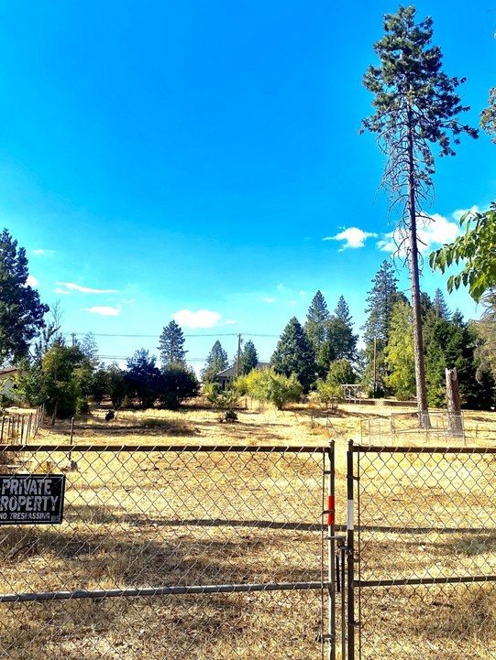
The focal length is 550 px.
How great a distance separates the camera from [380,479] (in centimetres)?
1182

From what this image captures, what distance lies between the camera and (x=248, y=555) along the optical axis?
6493mm

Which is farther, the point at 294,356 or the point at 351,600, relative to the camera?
the point at 294,356

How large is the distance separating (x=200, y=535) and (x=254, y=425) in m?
18.4

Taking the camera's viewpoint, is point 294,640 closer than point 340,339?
Yes

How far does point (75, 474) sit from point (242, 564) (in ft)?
23.0

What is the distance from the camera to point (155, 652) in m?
4.23

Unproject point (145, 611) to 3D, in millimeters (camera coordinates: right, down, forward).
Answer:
(-868, 2393, 4980)

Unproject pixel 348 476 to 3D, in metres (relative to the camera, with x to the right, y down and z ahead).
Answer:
(0.53, 0.76, 2.92)

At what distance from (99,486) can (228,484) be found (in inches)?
95.8

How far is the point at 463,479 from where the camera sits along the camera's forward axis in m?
12.0

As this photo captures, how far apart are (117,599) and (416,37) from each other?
92.0 ft

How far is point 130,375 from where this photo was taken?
34809 mm

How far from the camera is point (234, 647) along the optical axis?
4.26 m

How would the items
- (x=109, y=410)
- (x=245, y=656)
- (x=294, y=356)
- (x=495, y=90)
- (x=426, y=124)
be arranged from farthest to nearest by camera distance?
(x=294, y=356) → (x=109, y=410) → (x=426, y=124) → (x=495, y=90) → (x=245, y=656)

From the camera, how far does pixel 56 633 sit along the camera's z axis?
4535 mm

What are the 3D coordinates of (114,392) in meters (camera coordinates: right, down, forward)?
(-8.15, 3.73, 34.45)

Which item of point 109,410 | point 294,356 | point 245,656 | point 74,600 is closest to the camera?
point 245,656

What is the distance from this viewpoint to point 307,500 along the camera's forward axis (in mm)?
9585

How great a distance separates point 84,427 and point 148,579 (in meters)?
19.1

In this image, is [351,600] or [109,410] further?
[109,410]

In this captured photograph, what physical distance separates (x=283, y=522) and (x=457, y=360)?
34.3 m

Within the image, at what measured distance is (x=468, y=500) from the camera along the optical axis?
9940 mm
